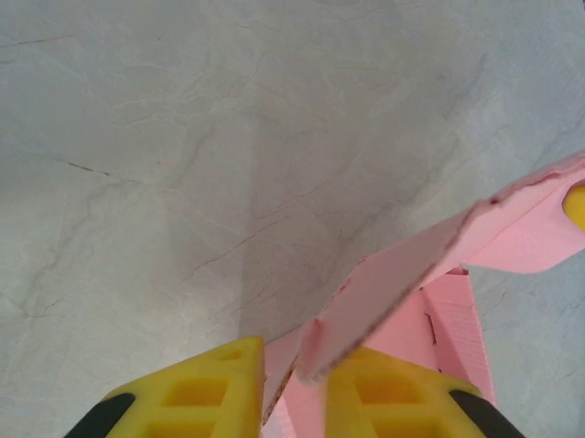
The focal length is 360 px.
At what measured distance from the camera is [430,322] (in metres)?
0.27

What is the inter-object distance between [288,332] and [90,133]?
0.15 m

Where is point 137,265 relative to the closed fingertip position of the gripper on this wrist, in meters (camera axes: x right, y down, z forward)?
(-0.074, -0.013, 0.083)

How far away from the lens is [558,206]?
166 mm

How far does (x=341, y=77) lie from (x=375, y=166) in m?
0.07

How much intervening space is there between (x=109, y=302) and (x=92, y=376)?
0.03 metres

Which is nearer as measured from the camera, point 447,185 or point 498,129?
point 447,185

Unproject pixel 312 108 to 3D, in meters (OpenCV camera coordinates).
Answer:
(0.016, -0.072, 0.232)

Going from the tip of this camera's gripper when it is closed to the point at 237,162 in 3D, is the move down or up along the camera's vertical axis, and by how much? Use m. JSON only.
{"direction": "up", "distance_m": 0.068}

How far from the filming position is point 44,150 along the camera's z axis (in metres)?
0.16

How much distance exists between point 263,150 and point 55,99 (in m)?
0.11

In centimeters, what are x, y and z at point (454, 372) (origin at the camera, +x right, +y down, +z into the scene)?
(12.6, 11.5, 26.8)

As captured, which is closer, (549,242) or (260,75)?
(549,242)

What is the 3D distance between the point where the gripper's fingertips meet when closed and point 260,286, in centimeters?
11.5

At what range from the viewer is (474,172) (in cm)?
31.4

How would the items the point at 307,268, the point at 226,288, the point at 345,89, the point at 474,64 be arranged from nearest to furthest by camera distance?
the point at 226,288, the point at 307,268, the point at 345,89, the point at 474,64

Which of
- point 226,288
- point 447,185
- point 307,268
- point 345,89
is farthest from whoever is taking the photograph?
point 447,185

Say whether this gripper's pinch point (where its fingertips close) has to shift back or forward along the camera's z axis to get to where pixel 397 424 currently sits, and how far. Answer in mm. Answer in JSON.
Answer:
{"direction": "back", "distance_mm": 35}

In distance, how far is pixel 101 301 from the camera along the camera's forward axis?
6.57 inches

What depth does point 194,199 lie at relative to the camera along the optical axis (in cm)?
19.1

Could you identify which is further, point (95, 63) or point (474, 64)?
point (474, 64)

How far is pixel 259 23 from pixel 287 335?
0.19m

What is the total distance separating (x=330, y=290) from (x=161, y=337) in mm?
105

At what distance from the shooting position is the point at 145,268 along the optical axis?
0.18m

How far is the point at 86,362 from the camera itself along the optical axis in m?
0.16

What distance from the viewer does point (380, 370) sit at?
0.232 ft

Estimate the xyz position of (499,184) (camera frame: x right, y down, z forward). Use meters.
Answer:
(0.198, -0.033, 0.332)
